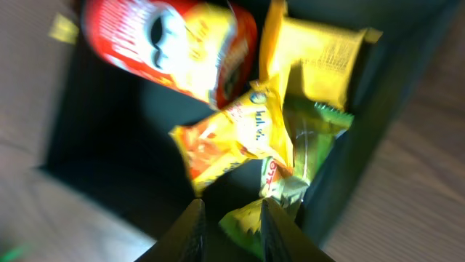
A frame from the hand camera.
If objects are stored in an array ordered by image column, with index 0 at the left, which gets the last index: the green packet at [317, 123] or the yellow Apollo cake packet at [241, 135]?
the green packet

Assuming the lens faces south, is the yellow Apollo cake packet at [241, 135] west or east of the green packet at [317, 123]?
east

